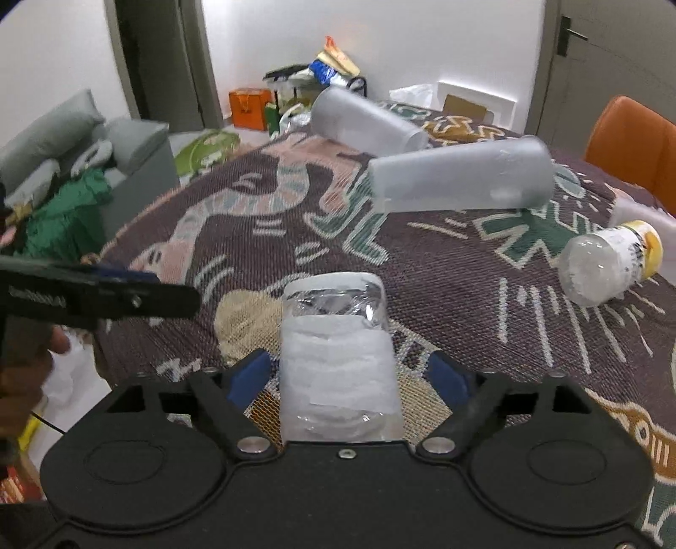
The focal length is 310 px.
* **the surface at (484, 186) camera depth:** 10.9 in.
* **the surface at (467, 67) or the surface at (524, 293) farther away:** The surface at (467, 67).
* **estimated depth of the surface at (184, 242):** 11.5 in.
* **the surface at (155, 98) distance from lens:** 94.1 in.
